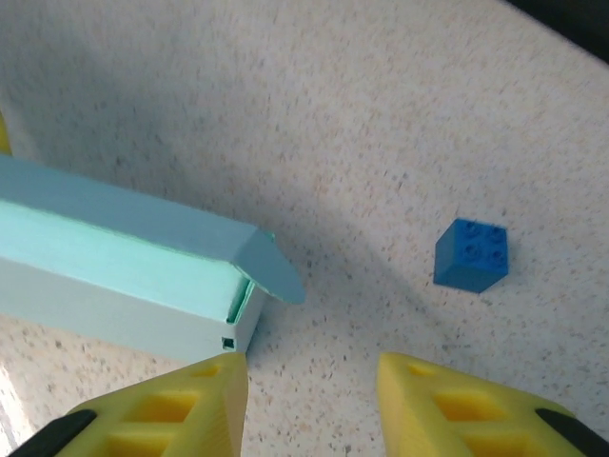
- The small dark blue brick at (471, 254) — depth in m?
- roughly 0.218 metres
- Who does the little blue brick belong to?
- I can't tell from the photo who owns it.
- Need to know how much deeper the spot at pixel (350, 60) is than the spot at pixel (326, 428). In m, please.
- roughly 0.139 metres
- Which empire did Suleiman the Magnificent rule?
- The Ottoman Empire
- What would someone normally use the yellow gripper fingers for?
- They are normally used for grasping and picking up objects.
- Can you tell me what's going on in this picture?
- A yellow two-fingered gripper is held over a pale speckled surface with a long light-blue box on the left and a small blue toy brick on the right.
